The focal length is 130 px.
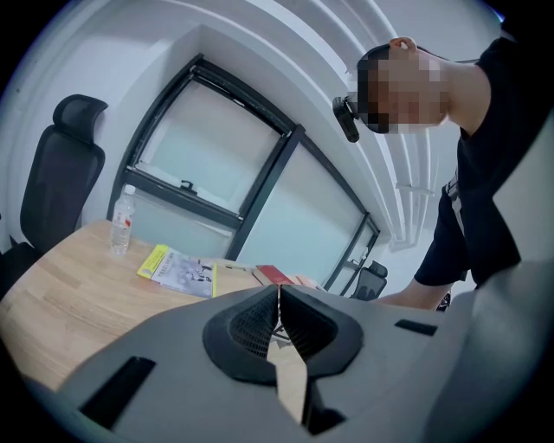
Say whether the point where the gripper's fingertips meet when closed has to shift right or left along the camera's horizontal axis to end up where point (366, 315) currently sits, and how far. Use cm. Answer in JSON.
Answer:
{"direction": "right", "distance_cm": 4.1}

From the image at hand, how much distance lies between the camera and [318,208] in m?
1.380

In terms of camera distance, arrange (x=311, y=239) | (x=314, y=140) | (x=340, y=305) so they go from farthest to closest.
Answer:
(x=311, y=239) → (x=314, y=140) → (x=340, y=305)

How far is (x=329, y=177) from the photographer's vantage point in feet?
4.356

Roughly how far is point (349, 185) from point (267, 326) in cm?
174.5

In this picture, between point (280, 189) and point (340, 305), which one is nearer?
point (340, 305)

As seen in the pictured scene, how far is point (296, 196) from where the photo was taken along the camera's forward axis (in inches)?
47.17

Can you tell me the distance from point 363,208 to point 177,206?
2.334 meters

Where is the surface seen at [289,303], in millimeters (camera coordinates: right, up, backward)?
(9, -64, -91)

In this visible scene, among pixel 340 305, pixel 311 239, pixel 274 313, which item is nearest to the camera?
pixel 340 305

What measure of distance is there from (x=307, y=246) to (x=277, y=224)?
0.530 metres

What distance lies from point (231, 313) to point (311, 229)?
55.94 inches

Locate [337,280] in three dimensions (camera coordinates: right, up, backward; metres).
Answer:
(1.126, -1.139, -2.216)

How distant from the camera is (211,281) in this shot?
436mm

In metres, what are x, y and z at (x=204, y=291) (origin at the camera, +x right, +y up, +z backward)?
(-0.245, -0.238, -0.375)

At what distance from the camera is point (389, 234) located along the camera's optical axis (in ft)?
7.503

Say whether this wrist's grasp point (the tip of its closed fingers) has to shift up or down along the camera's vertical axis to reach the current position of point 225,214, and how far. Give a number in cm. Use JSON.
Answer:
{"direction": "up", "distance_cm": 10.1}

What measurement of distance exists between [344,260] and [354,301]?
224.9 cm

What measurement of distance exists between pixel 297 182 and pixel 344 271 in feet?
6.666

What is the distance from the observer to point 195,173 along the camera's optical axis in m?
0.759

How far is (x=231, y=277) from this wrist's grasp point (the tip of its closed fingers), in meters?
0.539

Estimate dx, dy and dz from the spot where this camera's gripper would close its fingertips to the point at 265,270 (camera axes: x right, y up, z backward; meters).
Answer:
(-0.075, -0.217, -0.570)

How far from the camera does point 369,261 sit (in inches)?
95.14

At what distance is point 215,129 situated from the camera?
0.714 metres

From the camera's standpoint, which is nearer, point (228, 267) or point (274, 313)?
point (274, 313)

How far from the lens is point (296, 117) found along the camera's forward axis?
2.733ft

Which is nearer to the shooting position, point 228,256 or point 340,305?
point 340,305
